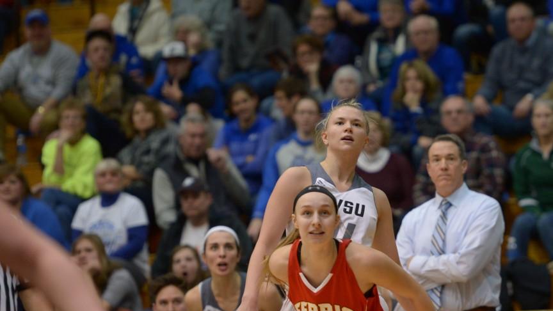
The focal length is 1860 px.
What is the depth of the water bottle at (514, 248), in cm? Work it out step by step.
Endpoints: (509, 236), (514, 260)
True span ≈ 21.3 cm
Apparent span = √((514 - 509)² + (260 - 236)²) = 25 px
Depth = focal length · true span / apparent span = 1860 · 21.3 / 25 = 1584.7 cm
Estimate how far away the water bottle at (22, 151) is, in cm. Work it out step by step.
Endpoints: (21, 132), (21, 166)
True span ≈ 40.5 cm
Apparent span = 166 - 132 = 34 px
Depth = focal length · true span / apparent span = 1860 · 40.5 / 34 = 2215.6 cm
